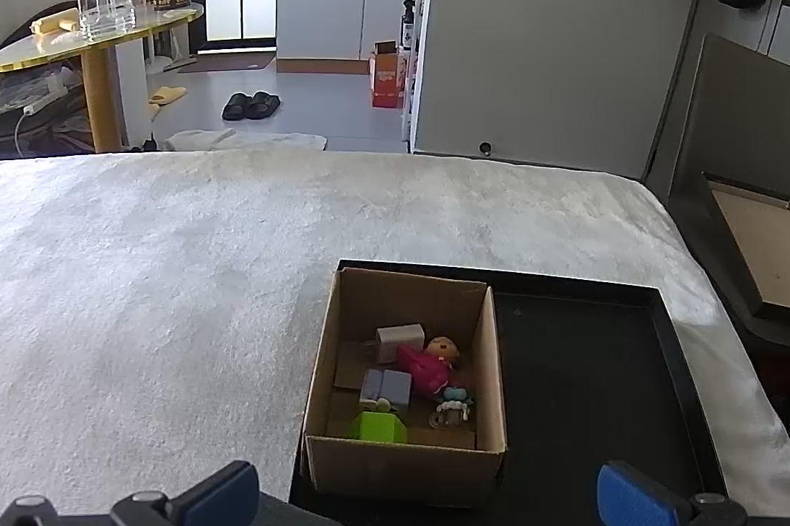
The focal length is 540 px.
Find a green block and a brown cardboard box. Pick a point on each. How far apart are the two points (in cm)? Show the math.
Green block: pixel (373, 424), depth ≈ 41.3 cm
Brown cardboard box: pixel (442, 467), depth ≈ 37.3 cm
Offset across the image ≈ 5.8 cm
Depth offset = 41.3 - 37.3 = 4.0 cm
Total distance = √(offset across the image² + depth offset²) = √(5.8² + 4.0²) = 7.0 cm
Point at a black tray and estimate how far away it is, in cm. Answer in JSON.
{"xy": [598, 382], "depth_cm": 54.0}
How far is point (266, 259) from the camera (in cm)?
64.8
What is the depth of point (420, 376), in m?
0.47
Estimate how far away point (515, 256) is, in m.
0.71
